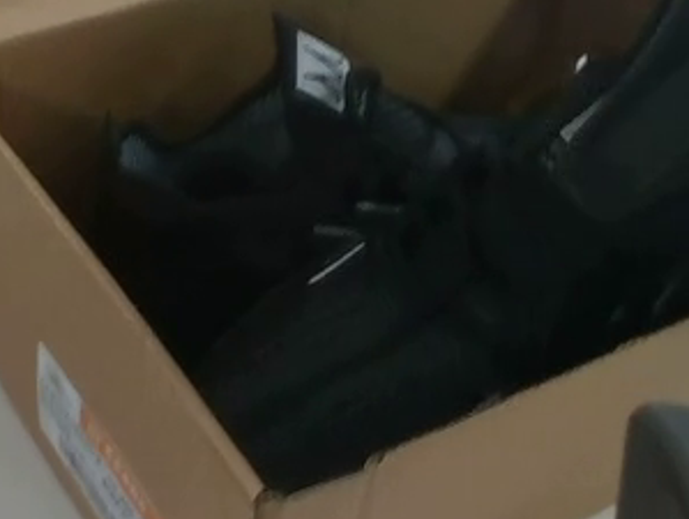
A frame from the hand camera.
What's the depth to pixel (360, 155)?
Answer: 538 millimetres
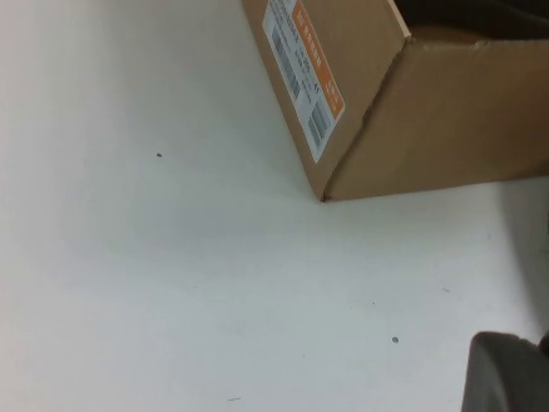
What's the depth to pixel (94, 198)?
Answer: 397 millimetres
